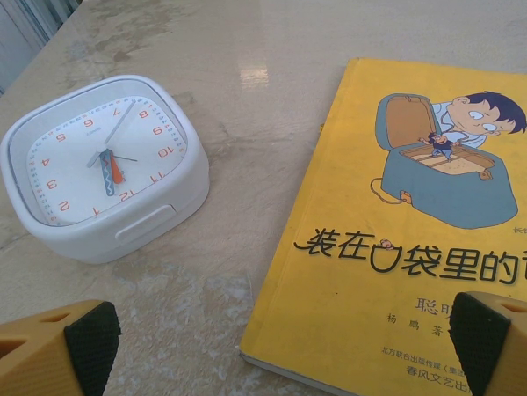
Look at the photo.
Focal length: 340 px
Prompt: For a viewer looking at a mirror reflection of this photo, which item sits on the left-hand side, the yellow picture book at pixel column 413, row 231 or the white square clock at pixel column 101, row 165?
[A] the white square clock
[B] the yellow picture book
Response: [B] the yellow picture book

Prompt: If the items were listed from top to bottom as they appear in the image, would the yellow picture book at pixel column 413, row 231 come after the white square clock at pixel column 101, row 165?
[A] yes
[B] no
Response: [A] yes

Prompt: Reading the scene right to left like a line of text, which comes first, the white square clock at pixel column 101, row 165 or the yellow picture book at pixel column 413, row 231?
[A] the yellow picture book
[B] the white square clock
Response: [A] the yellow picture book

